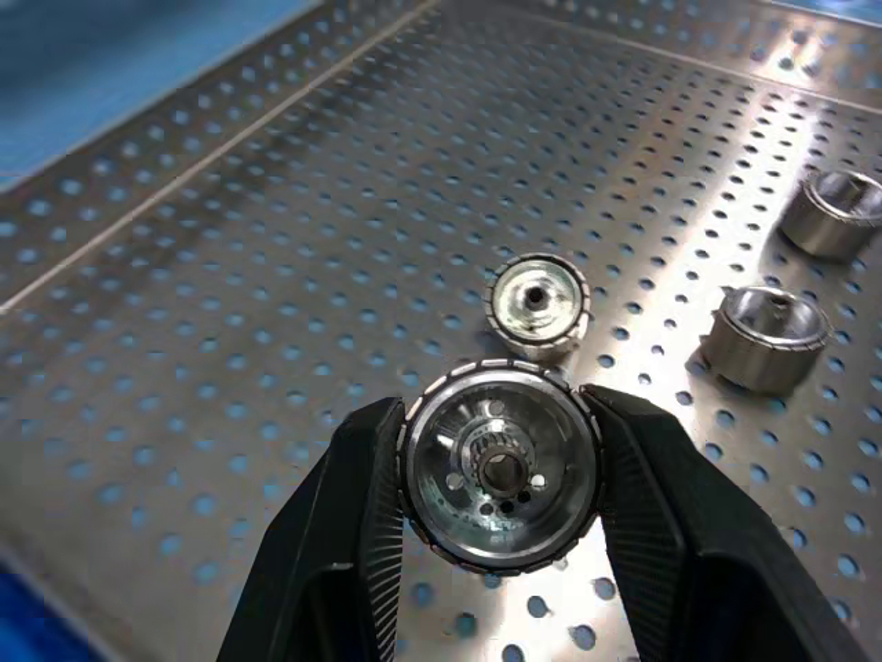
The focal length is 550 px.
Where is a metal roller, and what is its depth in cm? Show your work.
Location: (766, 338)
Endpoints: (745, 386), (786, 291)
Apparent size = sqrt((786 - 745)^2 + (386 - 291)^2) = 103 px
Actual size: about 3.8 cm
Depth = focal length * actual size / apparent size = 550 * 3.8 / 103 = 20.3 cm
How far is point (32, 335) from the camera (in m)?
0.218
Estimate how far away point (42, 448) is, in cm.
19.1
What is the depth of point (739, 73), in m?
0.324
